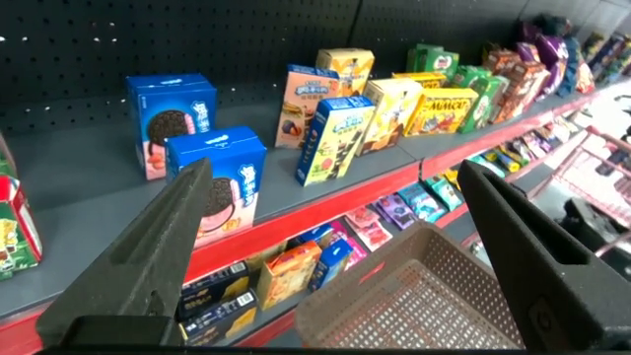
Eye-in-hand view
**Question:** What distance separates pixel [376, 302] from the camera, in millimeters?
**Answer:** about 584mm

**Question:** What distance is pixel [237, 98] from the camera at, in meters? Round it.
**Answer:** about 0.69m

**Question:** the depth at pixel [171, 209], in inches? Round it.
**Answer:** about 4in

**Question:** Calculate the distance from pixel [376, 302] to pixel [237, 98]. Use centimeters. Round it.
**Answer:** about 49cm

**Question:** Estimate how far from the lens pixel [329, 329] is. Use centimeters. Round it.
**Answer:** about 53cm

